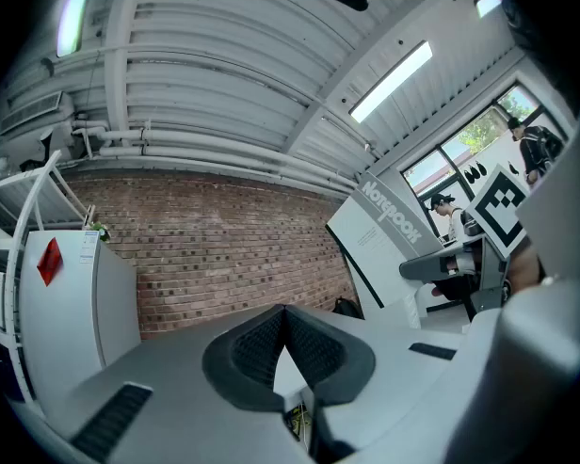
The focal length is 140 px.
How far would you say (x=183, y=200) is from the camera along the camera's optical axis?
111.6 cm

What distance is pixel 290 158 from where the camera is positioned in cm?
151.9

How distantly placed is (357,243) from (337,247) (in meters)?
1.87

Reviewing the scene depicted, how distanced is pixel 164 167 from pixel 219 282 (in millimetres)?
1298

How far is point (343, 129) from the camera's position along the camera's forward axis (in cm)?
166.4

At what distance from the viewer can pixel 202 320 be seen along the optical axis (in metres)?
0.84

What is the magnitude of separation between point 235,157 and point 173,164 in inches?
25.83

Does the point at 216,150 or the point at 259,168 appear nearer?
the point at 216,150

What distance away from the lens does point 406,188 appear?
84.14 inches

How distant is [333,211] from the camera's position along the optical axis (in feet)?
7.77

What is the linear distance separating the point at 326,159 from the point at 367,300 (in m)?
2.19

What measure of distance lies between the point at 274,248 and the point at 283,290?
0.42m

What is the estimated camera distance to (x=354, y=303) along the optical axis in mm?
1343

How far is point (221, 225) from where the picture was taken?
4.054 feet

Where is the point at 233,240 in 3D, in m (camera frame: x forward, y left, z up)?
(1.240, 0.509, -0.076)

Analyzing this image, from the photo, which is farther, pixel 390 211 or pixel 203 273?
pixel 203 273

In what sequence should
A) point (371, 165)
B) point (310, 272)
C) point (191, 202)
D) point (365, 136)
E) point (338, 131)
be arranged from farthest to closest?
point (371, 165) → point (365, 136) → point (338, 131) → point (310, 272) → point (191, 202)

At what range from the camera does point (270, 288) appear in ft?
4.05

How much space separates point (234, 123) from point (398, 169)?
9.364 feet

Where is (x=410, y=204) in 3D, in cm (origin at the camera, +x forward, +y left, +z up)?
(209.0, -216.6, 49.7)

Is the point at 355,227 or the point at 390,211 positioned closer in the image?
the point at 390,211

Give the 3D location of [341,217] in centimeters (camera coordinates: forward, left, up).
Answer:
(26.0, -9.7, 2.7)

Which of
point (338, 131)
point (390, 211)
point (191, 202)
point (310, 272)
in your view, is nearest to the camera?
point (390, 211)
